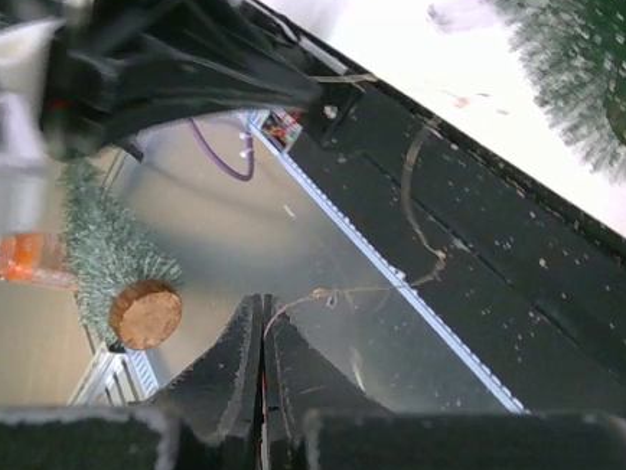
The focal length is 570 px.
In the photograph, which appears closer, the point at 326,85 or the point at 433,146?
the point at 433,146

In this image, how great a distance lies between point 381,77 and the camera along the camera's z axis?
586 millimetres

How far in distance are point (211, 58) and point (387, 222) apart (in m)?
0.302

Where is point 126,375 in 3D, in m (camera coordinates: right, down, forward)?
(-0.274, 0.206, 0.807)

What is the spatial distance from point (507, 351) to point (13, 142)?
14.73 inches

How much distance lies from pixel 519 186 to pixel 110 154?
2.281 ft

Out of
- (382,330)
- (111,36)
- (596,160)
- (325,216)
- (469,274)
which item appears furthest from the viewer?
(325,216)

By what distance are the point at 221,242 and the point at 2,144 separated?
53.6cm

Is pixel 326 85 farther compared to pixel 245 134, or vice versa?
pixel 245 134

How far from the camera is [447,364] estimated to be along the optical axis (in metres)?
0.466

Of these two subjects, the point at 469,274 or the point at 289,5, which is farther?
the point at 289,5

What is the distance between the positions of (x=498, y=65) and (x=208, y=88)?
0.325 metres

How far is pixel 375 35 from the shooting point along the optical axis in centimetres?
60.2

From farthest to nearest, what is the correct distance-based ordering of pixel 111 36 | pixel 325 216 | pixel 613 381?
pixel 325 216
pixel 613 381
pixel 111 36

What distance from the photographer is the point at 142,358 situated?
783 millimetres

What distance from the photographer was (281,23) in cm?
65.6

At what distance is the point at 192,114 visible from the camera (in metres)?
0.264

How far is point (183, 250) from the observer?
2.503ft

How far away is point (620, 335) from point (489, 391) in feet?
0.333

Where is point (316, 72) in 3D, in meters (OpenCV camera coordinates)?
(0.003, -0.183, 0.641)

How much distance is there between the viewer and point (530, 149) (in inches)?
18.11

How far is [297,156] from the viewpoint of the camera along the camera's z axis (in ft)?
2.089

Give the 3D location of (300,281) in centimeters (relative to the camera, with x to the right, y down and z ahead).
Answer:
(-1.4, 4.9, 59.7)
